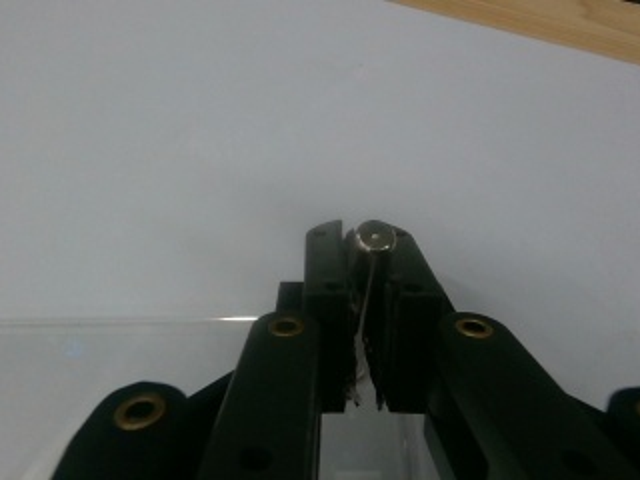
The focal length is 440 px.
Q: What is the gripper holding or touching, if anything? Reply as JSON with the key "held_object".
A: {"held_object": "small shiny metal piece with a round end"}
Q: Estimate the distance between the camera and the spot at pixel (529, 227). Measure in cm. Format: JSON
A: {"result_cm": 14.9}
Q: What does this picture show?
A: A black two-fingered gripper is over a plain pale surface, with a small shiny round-ended metal piece between its fingertips, a clear panel at the lower left and a strip of light wood at the top right.
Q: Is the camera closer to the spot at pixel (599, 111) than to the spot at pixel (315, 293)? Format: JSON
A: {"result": false}
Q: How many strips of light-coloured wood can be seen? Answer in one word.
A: One
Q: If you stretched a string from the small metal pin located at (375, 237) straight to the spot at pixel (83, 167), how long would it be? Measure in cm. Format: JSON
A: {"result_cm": 13.5}
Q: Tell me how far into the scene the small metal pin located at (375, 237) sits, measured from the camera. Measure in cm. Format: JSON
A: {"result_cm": 9.3}
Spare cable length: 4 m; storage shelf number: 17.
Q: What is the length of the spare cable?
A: 4 m
